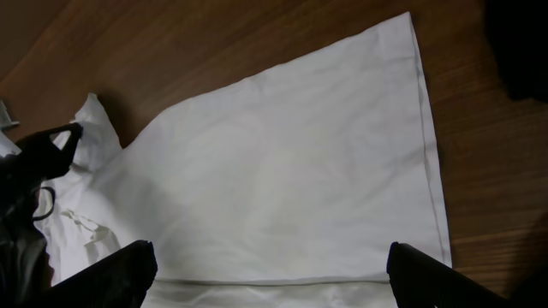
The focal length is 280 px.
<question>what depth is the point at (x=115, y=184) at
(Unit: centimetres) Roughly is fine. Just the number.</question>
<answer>45</answer>
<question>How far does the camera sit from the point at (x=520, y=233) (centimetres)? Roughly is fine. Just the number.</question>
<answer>22</answer>
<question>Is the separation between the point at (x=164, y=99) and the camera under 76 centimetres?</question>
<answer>Yes</answer>
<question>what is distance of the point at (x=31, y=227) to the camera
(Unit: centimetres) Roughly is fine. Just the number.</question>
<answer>56</answer>
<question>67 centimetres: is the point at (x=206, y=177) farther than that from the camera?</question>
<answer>No</answer>
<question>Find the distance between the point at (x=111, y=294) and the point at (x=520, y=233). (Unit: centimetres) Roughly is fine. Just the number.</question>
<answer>29</answer>
